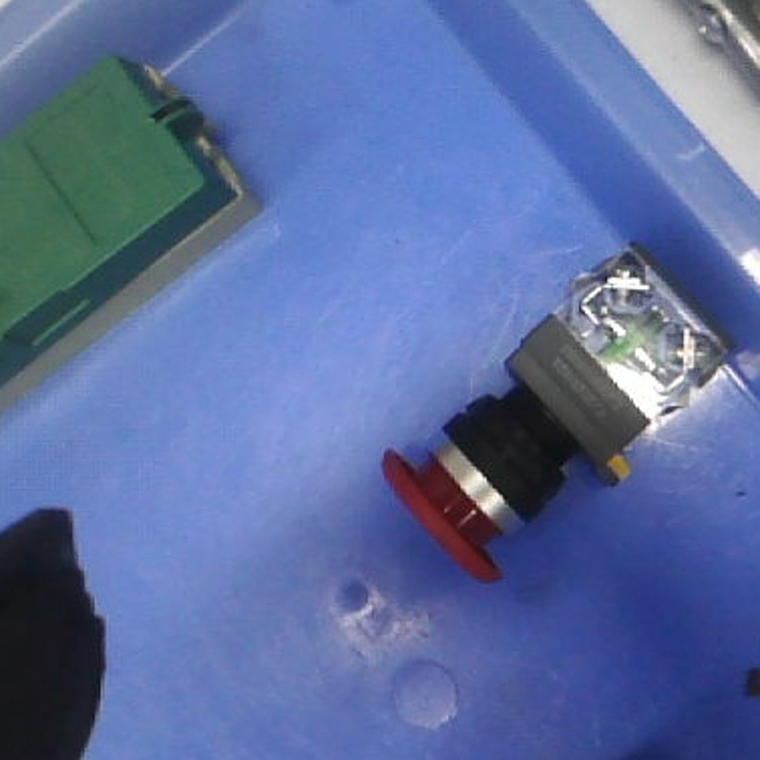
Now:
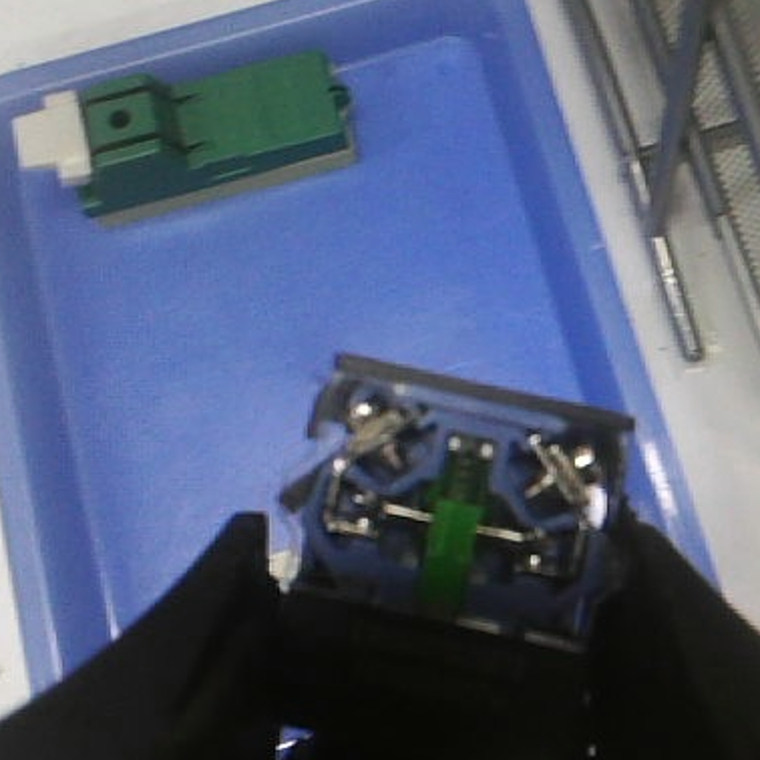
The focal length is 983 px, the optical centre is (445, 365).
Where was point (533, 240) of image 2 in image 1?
[604, 219]
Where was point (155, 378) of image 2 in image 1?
hidden
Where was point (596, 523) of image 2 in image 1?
moved
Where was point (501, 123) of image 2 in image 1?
[470, 41]
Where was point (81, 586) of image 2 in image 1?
out of view
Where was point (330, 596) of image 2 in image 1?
moved
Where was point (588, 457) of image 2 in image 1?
moved
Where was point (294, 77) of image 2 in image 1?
[90, 118]
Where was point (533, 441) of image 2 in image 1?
moved
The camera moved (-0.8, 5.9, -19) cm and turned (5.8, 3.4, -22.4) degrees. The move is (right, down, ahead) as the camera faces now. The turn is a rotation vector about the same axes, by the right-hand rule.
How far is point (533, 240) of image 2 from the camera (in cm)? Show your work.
Same point in image 1: (604, 219)
Lens distortion: small
Corrected for the turn = (604, 219) rotated by (-5.8, -3.4, 22.4) degrees = (569, 377)
Disparity in y = 377 - 240 = 137 px
Pixels from centre = 377 - 365 = 12 px
Depth = (focal length × move down - pixels from centre × move ahead) / disparity = (983 × 5.9 - 12 × (-19)) / 137 = (5799.7 - (-228)) / 137 = 6027.7 / 137 = 44.0 cm
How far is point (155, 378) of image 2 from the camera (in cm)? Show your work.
Same point in image 1: hidden, so can't triangulate
Estimated depth ≈ 42.9 cm
